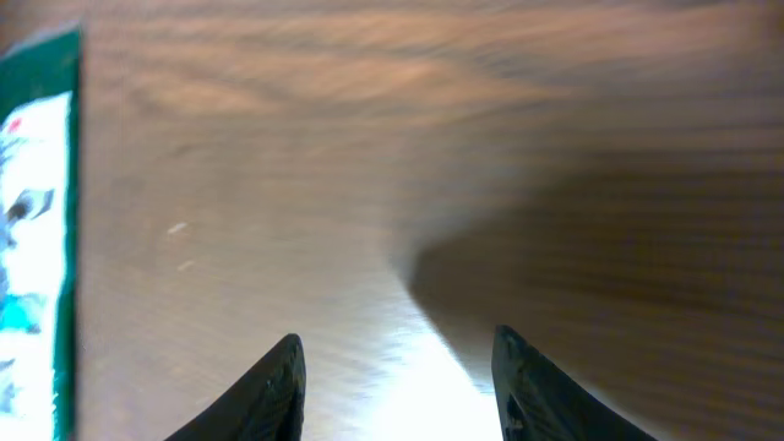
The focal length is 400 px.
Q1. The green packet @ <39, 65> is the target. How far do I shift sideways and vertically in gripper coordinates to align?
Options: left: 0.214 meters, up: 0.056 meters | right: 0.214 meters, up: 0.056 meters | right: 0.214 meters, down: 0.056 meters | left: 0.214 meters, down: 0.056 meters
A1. left: 0.214 meters, up: 0.056 meters

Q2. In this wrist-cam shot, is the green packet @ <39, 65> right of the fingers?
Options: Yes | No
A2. No

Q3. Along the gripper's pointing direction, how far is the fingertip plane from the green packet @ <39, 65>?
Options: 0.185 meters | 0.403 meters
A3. 0.185 meters

